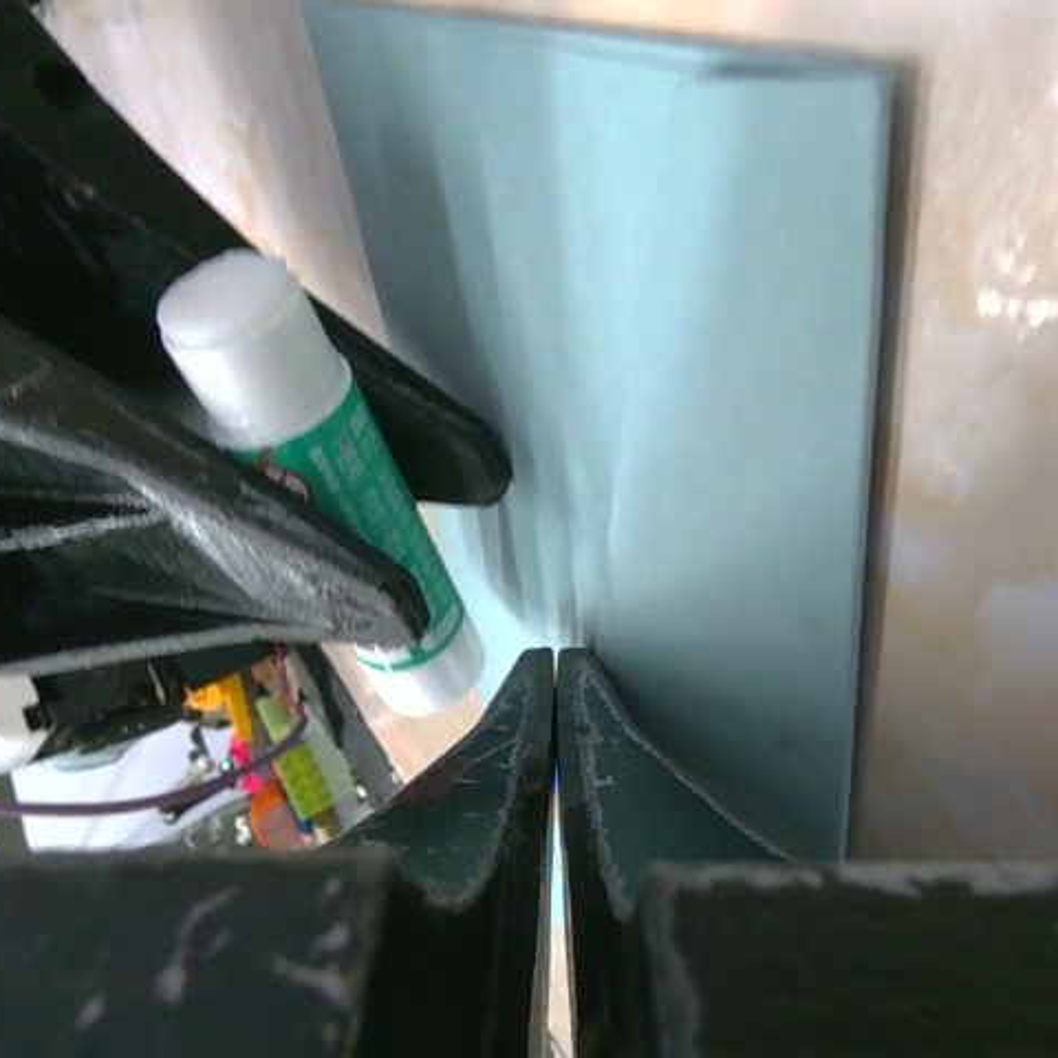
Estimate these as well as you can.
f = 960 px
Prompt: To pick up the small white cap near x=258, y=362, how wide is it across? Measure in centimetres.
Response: 1.7 centimetres

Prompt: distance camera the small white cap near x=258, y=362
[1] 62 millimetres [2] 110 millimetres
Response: 2

